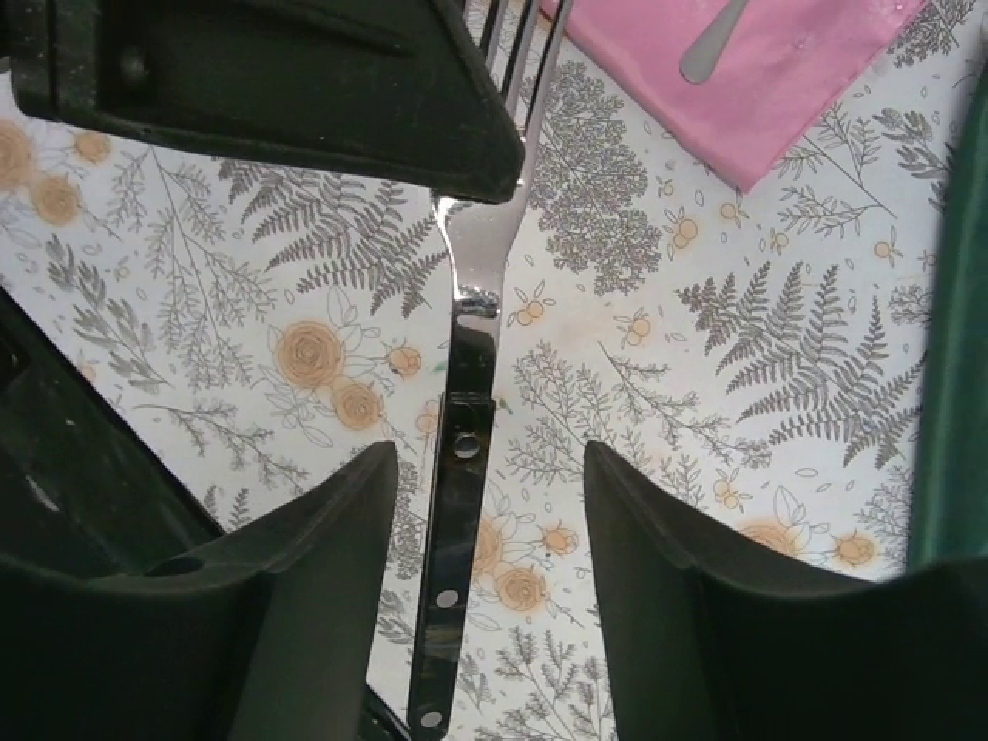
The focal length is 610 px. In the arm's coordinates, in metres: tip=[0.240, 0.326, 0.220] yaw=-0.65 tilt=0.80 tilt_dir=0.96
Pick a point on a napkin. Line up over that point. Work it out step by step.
Napkin: pixel (794, 54)
Spot straight below the gripper: (490, 451)
Offset right in the image ≈ 0.150 m
Offset up in the image ≈ 0.178 m
Image right, in the arm's axes = (cos(yaw), sin(yaw)) = (cos(-0.65), sin(-0.65)) = (0.796, -0.605)
Image up, in the arm's axes = (-sin(yaw), cos(yaw)) = (0.605, 0.796)
Move = offset right * image right + offset up * image up = 0.150 * (0.796, -0.605) + 0.178 * (0.605, 0.796) = (0.227, 0.051) m
New position = tip + move = (0.240, 0.326) + (0.227, 0.051) = (0.467, 0.377) m
Length of the move = sqrt(0.227^2 + 0.051^2) = 0.233 m
Already lined up (within 0.02 m)? 0.233 >= 0.02, so no
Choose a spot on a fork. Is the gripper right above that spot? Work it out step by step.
Fork: pixel (479, 232)
Spot straight below the gripper: (490, 451)
Offset right in the image ≈ -0.003 m
Offset up in the image ≈ 0.054 m
Image right, in the arm's axes = (cos(yaw), sin(yaw)) = (cos(-0.65), sin(-0.65)) = (0.796, -0.605)
Image up, in the arm's axes = (-sin(yaw), cos(yaw)) = (0.605, 0.796)
Move = offset right * image right + offset up * image up = -0.003 * (0.796, -0.605) + 0.054 * (0.605, 0.796) = (0.030, 0.045) m
New position = tip + move = (0.240, 0.326) + (0.030, 0.045) = (0.270, 0.371) m
Length of the move = sqrt(0.030^2 + 0.045^2) = 0.054 m
Lined up (within 0.02 m)? 0.054 >= 0.02, so no
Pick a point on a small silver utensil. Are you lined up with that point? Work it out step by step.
Small silver utensil: pixel (701, 57)
Spot straight below the gripper: (490, 451)
Offset right in the image ≈ 0.103 m
Offset up in the image ≈ 0.179 m
Image right, in the arm's axes = (cos(yaw), sin(yaw)) = (cos(-0.65), sin(-0.65)) = (0.796, -0.605)
Image up, in the arm's axes = (-sin(yaw), cos(yaw)) = (0.605, 0.796)
Move = offset right * image right + offset up * image up = 0.103 * (0.796, -0.605) + 0.179 * (0.605, 0.796) = (0.190, 0.080) m
New position = tip + move = (0.240, 0.326) + (0.190, 0.080) = (0.430, 0.406) m
Length of the move = sqrt(0.190^2 + 0.080^2) = 0.206 m
Lined up (within 0.02 m)? 0.206 >= 0.02, so no
